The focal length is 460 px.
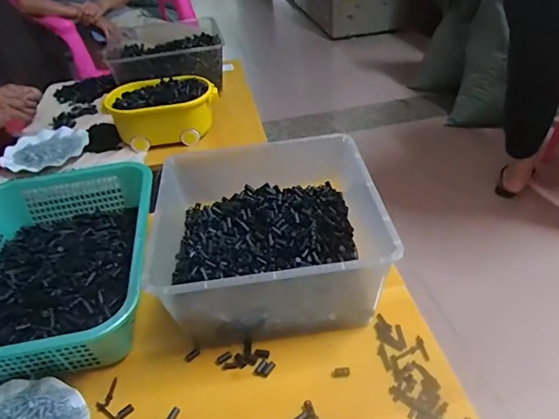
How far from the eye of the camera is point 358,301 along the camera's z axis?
1.995 ft

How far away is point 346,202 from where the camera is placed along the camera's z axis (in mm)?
736

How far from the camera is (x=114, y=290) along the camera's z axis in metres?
0.619

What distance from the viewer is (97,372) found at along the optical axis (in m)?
0.587

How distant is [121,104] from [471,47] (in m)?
1.478

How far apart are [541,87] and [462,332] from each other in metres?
0.743

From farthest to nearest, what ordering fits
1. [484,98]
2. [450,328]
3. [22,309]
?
[484,98] > [450,328] > [22,309]

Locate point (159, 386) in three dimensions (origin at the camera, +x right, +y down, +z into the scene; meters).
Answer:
(-0.146, 0.217, 0.567)

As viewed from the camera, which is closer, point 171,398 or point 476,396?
point 171,398

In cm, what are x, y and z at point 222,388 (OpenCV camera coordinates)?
(-6.8, 21.4, 55.4)

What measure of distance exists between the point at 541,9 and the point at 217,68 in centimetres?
87.4

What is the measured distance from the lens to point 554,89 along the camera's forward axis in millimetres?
1331

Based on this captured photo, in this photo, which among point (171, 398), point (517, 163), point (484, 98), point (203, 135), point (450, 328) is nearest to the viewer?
point (171, 398)

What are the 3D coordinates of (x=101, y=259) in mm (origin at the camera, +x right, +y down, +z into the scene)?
(-260, 73, 679)

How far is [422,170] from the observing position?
1.736 metres

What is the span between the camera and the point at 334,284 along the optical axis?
61.1cm

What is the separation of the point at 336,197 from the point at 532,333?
2.846 ft

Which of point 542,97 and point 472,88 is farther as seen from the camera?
point 472,88

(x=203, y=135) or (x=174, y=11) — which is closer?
(x=203, y=135)

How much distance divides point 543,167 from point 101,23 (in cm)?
162.9

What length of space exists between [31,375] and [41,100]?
2.757 ft

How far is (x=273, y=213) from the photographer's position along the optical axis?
723mm

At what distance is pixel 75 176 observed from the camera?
0.790m
